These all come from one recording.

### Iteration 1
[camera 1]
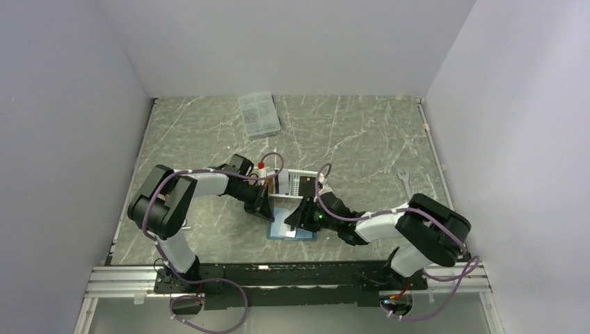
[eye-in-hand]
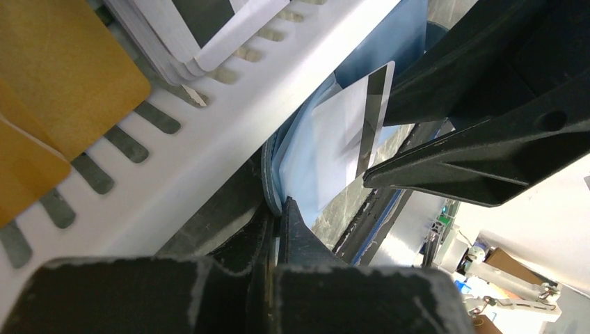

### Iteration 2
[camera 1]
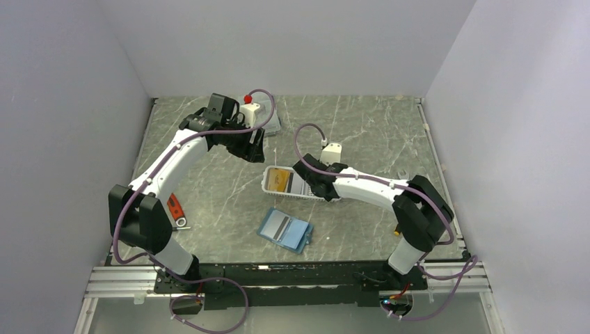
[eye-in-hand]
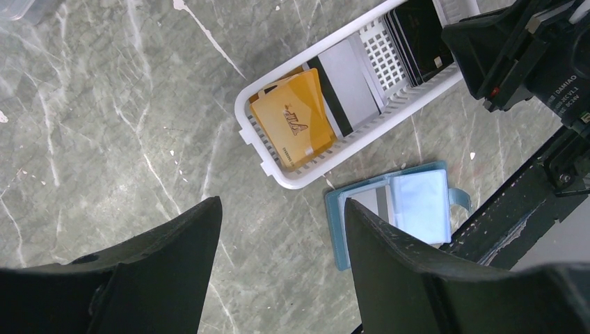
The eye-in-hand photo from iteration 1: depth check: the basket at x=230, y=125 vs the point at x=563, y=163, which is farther point at x=563, y=163
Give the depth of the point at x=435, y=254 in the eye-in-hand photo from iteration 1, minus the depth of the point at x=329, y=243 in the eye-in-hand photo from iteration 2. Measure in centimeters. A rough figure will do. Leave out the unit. 55
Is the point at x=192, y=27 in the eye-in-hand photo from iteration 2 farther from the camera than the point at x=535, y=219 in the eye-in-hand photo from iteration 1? no
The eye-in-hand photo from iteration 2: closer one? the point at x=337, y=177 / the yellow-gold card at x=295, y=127 yellow-gold card at x=295, y=127
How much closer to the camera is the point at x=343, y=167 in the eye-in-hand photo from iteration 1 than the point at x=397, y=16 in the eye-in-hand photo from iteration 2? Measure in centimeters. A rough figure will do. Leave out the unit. 14
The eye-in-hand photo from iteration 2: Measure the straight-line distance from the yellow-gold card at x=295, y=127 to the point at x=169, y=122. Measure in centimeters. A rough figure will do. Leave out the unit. 12
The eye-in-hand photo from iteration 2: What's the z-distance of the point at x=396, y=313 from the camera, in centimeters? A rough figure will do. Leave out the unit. 7
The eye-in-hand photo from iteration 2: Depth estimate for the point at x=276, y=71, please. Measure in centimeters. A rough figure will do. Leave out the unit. 26
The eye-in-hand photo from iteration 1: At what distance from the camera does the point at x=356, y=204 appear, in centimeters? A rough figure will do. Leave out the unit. 27
